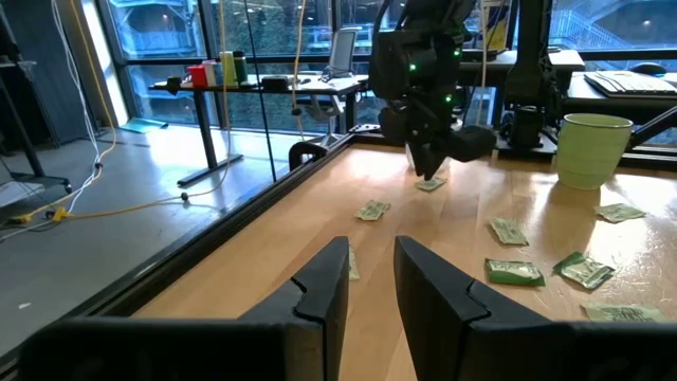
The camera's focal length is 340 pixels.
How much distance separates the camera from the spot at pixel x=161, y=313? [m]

About 0.324 m

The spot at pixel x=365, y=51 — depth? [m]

About 3.208 m

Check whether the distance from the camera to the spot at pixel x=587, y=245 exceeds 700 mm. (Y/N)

N

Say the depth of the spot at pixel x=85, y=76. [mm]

About 4097 mm

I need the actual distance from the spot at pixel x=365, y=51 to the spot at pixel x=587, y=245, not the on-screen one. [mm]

About 3133 mm

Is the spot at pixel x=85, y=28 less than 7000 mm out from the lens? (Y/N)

Y

